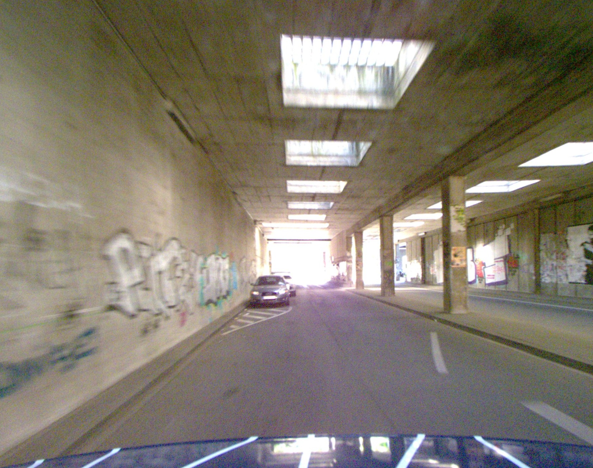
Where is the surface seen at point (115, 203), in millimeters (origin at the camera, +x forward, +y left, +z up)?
(4754, 2527, 401)

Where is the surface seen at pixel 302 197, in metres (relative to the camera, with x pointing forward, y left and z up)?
(14.66, -0.28, 1.55)

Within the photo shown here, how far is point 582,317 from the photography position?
9.61 meters

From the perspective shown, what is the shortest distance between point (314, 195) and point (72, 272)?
11.4 metres

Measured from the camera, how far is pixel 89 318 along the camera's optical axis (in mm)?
3962

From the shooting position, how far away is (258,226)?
23.5 m

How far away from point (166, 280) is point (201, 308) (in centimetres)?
240

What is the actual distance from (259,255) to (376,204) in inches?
466

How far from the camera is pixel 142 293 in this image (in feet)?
17.5

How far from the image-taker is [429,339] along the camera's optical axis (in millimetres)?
7137

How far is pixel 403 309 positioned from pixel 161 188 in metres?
9.00

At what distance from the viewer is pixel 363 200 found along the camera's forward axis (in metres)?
15.3

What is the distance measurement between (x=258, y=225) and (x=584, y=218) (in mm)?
18305

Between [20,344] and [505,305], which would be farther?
[505,305]

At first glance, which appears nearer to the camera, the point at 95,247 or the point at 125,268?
the point at 95,247

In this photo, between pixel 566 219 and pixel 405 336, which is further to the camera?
pixel 566 219

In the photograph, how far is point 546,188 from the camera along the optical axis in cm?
1360

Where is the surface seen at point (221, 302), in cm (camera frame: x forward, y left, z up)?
(1101, 256, -234)

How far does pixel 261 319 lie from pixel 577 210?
49.3 ft

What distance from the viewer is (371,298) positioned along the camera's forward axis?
16.3 m

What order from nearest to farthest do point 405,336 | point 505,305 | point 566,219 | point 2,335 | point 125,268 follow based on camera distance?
point 2,335, point 125,268, point 405,336, point 505,305, point 566,219

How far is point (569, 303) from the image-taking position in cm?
1302

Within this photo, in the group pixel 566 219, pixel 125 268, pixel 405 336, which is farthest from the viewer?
pixel 566 219
